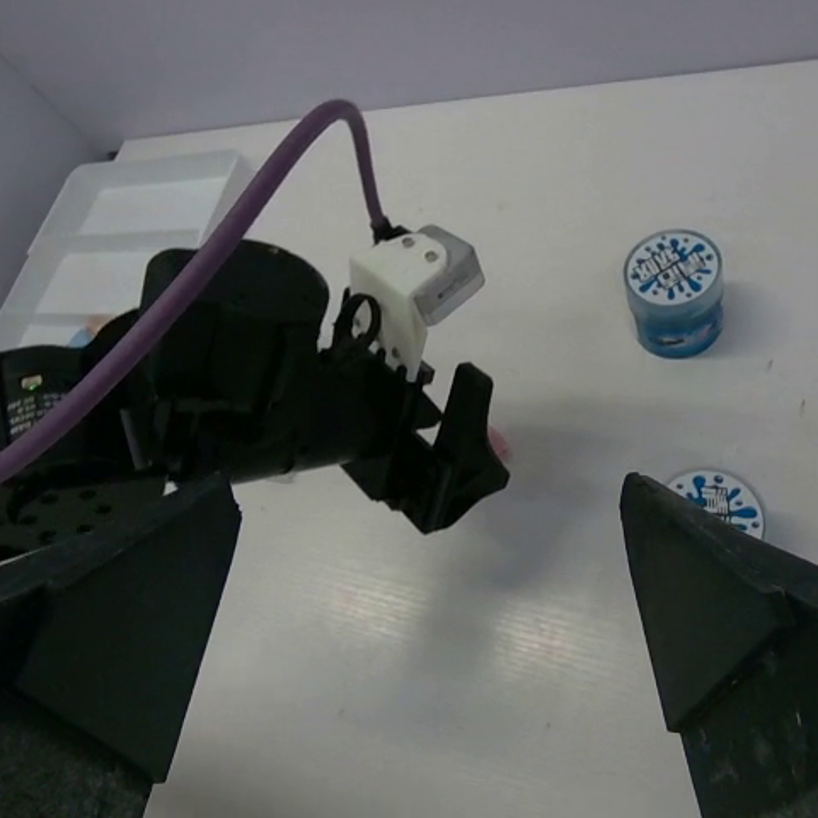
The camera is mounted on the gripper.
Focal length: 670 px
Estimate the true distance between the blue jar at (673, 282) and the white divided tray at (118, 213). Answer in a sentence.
My estimate is 27 inches.
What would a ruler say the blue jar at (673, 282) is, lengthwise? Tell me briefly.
Best guess, 3 inches.
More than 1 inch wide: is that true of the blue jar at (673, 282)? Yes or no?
yes
